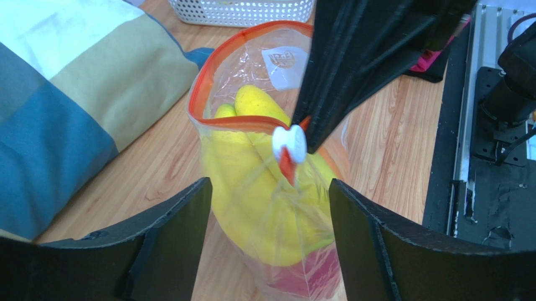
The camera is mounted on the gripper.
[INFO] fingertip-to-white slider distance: 5 cm
